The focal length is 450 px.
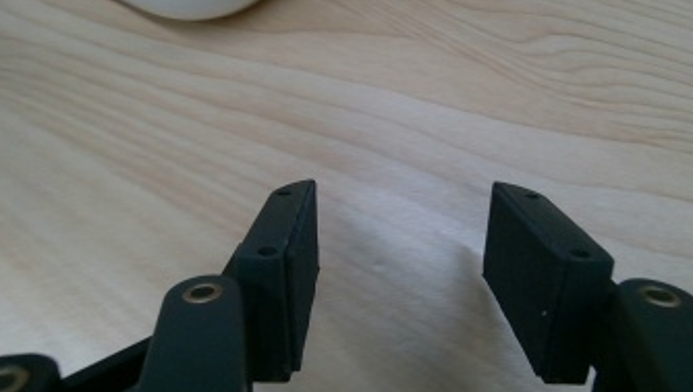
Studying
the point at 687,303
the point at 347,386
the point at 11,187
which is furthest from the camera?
the point at 11,187

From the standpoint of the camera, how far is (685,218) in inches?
4.58

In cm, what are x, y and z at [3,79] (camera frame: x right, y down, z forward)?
(-10.9, -3.7, 14.8)

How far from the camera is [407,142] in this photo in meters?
0.131

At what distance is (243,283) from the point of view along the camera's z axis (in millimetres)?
73

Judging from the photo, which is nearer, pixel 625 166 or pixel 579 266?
pixel 579 266

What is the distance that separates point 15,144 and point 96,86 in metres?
0.028

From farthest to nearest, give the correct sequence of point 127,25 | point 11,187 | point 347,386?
1. point 127,25
2. point 11,187
3. point 347,386

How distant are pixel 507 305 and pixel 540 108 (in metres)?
0.065

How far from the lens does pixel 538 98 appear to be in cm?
13.5

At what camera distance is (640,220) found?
0.383ft

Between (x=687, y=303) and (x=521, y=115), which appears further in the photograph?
(x=521, y=115)

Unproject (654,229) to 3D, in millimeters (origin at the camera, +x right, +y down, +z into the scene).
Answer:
(82, 9, 116)

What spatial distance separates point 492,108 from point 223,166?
81 millimetres

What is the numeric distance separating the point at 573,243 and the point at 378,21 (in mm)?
106

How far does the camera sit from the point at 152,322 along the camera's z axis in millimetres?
112

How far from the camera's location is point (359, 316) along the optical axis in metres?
0.110

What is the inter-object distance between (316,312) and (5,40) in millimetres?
140

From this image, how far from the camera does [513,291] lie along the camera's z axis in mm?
85

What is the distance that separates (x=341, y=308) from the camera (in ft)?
0.366

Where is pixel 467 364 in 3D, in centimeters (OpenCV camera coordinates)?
(2.9, 4.0, 10.4)

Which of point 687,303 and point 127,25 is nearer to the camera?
point 687,303

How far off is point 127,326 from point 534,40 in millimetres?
145
